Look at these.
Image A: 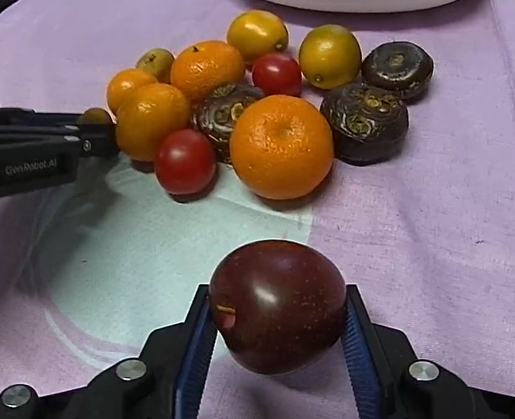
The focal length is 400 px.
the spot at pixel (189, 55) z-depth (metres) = 0.215
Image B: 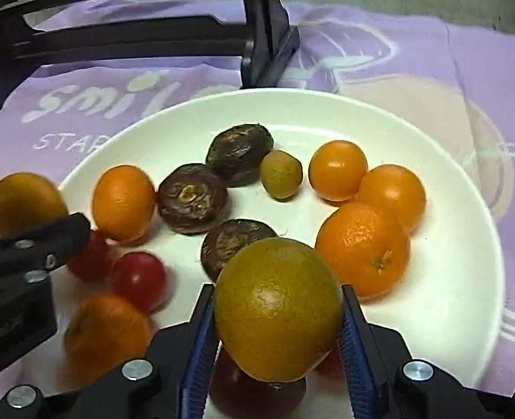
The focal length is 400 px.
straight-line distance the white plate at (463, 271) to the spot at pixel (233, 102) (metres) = 0.190
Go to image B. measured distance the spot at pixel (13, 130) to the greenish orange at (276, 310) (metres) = 0.376
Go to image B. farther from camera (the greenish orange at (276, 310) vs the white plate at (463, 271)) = white plate
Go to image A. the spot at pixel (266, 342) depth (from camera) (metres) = 0.097
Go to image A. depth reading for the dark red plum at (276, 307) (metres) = 0.097
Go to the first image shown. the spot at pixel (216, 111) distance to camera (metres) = 0.196
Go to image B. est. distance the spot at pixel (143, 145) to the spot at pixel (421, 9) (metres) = 0.826
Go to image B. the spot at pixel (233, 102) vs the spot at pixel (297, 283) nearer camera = spot at pixel (297, 283)
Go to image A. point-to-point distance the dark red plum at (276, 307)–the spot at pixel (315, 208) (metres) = 0.087
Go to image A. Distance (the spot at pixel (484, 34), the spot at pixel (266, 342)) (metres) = 0.269
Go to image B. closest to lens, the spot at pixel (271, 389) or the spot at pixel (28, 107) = spot at pixel (271, 389)
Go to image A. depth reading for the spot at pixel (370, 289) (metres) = 0.149
